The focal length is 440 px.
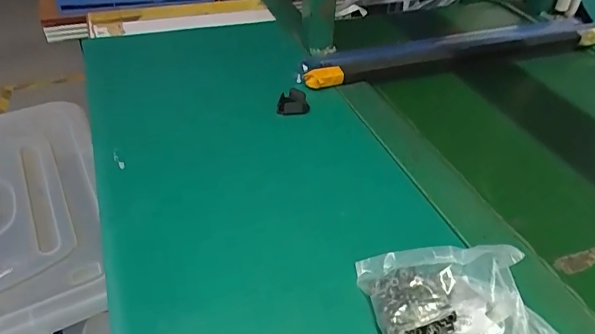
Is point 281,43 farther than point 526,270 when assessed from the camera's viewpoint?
Yes

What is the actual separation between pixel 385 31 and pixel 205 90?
393 mm

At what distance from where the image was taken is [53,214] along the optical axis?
35.32 inches

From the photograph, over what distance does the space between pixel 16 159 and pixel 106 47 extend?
18.24 inches

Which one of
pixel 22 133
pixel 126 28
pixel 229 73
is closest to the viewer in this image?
pixel 126 28

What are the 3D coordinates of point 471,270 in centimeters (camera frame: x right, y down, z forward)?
(12.8, 7.6, 32.5)

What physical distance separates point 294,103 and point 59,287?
1.728ft

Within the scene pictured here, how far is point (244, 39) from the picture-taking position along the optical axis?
0.773 m

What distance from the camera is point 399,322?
0.314 meters

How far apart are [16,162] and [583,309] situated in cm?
106.1

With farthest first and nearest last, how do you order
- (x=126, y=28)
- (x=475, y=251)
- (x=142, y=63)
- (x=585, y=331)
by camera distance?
(x=142, y=63), (x=126, y=28), (x=585, y=331), (x=475, y=251)

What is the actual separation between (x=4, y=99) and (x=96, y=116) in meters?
1.324

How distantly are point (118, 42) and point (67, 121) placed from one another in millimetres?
454

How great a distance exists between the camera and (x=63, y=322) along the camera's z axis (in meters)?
0.707

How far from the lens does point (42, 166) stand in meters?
0.955

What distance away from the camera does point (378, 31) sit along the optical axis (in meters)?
0.911

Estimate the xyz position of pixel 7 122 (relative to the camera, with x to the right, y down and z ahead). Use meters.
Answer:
(-0.677, -0.103, 1.032)

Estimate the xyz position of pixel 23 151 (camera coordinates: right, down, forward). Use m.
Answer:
(-0.605, -0.035, 0.975)

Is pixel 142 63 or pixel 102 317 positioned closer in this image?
pixel 142 63

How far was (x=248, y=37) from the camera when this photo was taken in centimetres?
77.1

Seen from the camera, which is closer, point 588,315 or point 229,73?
point 588,315

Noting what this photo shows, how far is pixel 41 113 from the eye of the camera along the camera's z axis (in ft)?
3.481

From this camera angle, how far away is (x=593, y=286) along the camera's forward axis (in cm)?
38.8
